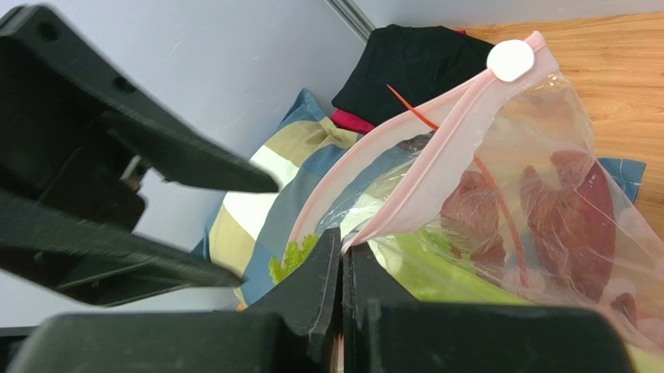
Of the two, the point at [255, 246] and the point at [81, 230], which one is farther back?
The point at [255, 246] is deeper.
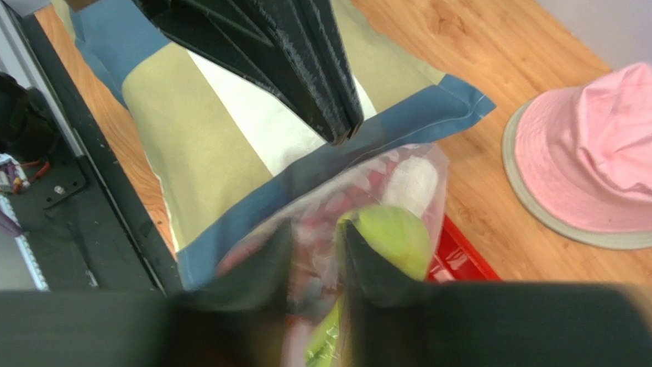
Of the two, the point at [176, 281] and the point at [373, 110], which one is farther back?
The point at [176, 281] is deeper.
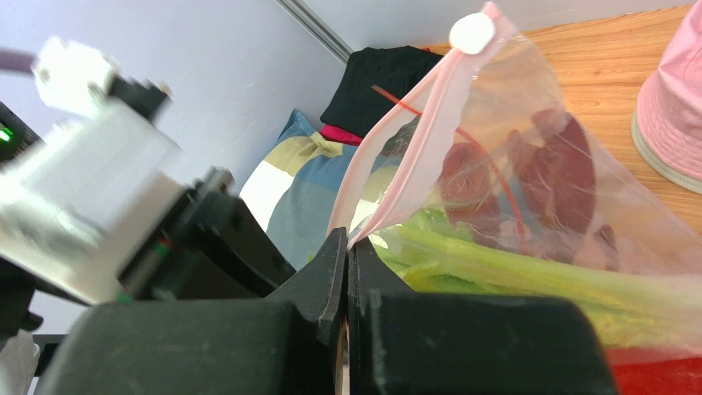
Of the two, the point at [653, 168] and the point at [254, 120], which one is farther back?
The point at [254, 120] is deeper.
